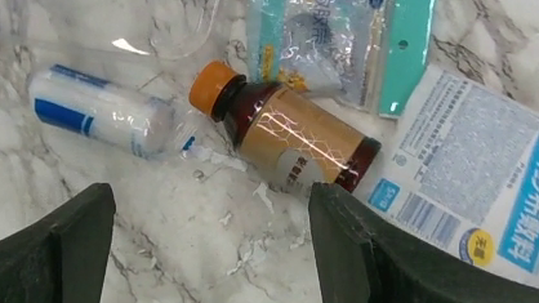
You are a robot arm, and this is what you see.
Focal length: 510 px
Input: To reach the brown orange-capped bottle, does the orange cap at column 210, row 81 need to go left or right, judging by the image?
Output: right
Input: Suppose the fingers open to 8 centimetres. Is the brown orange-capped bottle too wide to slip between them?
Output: No.
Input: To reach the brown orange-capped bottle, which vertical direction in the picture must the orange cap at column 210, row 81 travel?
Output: down
